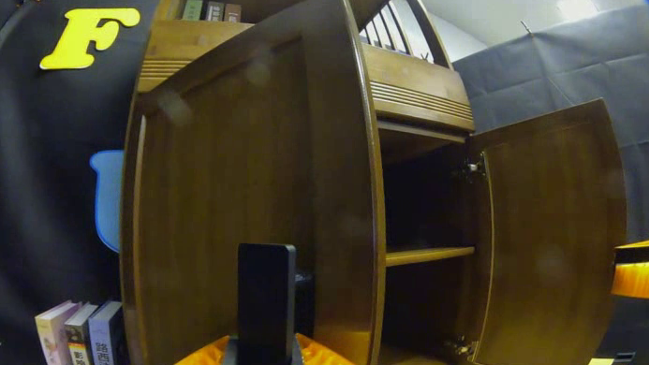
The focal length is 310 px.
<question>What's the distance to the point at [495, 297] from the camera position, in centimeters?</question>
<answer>43.6</answer>
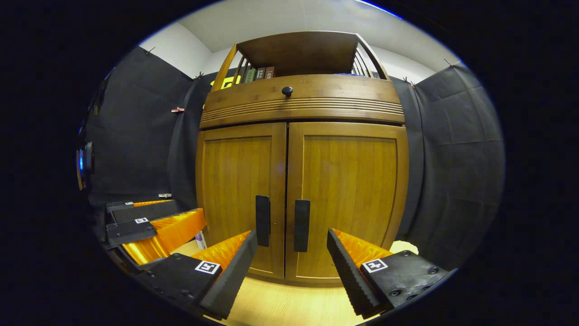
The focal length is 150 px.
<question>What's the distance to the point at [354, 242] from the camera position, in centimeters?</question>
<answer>10.6</answer>
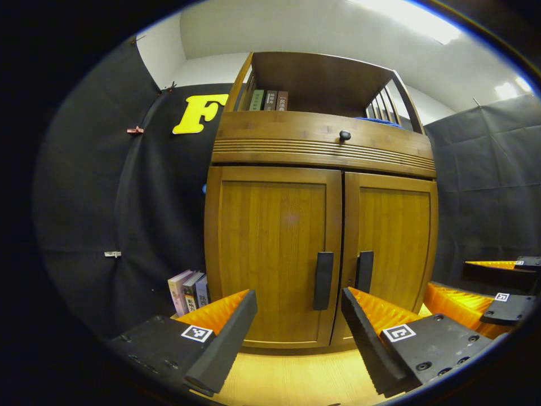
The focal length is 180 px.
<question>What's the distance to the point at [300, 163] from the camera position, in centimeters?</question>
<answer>35.9</answer>
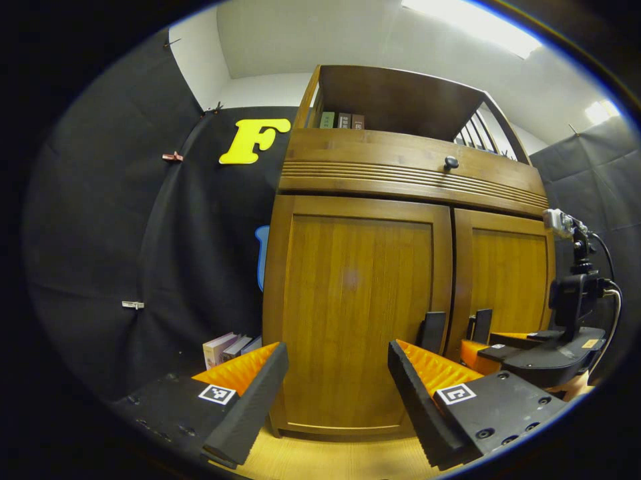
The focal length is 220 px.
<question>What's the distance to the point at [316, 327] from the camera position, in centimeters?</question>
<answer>28.5</answer>
